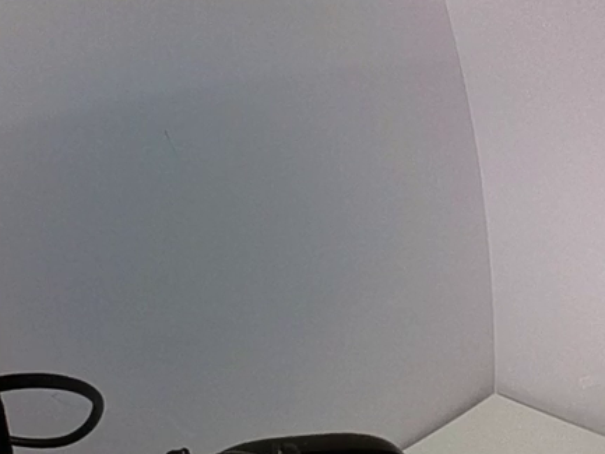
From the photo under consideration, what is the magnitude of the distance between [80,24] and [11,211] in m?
0.180

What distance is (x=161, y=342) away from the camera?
1.406 feet

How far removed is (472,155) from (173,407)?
1.588 feet

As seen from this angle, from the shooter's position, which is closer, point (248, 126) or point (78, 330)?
point (78, 330)

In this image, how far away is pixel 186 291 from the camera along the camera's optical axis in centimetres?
43.8

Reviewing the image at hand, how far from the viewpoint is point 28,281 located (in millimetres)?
366

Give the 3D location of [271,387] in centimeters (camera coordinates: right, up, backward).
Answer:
(-3.0, -17.0, -48.9)

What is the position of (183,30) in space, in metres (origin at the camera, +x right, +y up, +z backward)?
(-0.109, 0.189, -0.423)

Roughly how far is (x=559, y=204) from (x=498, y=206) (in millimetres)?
96

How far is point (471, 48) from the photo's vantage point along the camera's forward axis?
22.81 inches

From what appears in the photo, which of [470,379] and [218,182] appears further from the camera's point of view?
[470,379]

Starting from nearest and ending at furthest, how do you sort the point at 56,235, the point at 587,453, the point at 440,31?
the point at 56,235, the point at 587,453, the point at 440,31

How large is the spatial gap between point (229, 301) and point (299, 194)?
12.9 centimetres

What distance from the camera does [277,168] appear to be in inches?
18.84

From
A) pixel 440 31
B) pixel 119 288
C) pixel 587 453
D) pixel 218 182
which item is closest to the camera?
pixel 119 288

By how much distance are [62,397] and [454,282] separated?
1.597ft

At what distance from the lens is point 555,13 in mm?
461

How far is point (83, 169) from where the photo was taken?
0.386m

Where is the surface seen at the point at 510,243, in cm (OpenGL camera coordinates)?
(28.3, -2.2, -61.3)

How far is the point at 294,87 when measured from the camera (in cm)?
48.4

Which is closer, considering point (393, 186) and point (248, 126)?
point (248, 126)

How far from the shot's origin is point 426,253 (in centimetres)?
58.5

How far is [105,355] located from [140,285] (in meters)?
0.074
